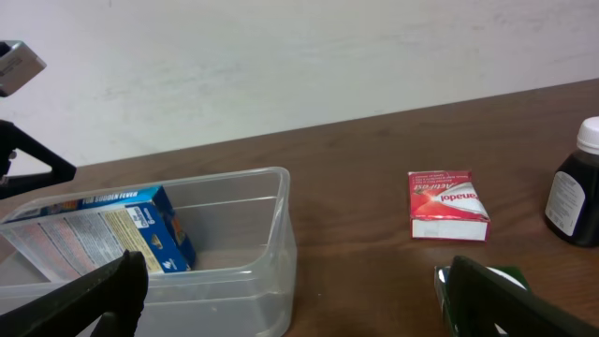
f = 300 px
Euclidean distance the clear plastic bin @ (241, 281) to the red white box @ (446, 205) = 21.4cm
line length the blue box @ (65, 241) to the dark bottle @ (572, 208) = 48.3cm
